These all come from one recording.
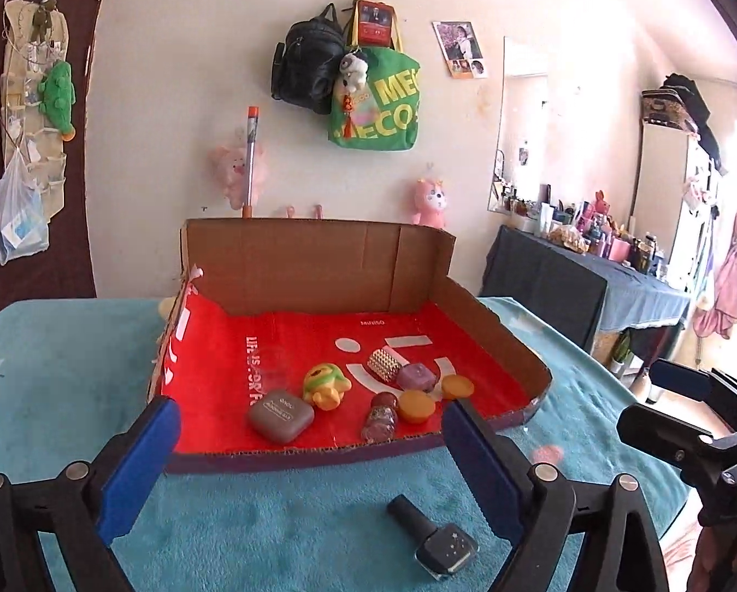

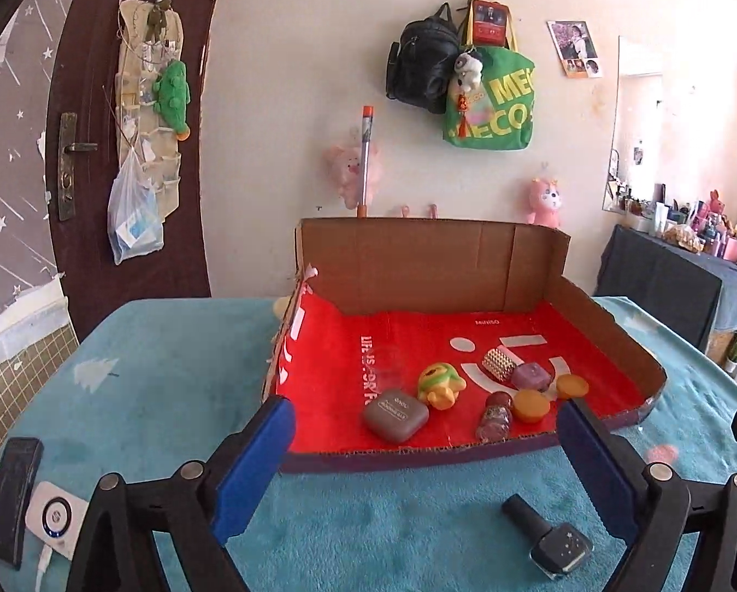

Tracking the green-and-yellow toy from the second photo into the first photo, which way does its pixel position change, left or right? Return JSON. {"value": "left"}
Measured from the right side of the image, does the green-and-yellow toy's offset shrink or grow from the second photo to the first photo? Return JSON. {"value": "grow"}
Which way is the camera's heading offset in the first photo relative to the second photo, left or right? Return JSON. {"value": "right"}
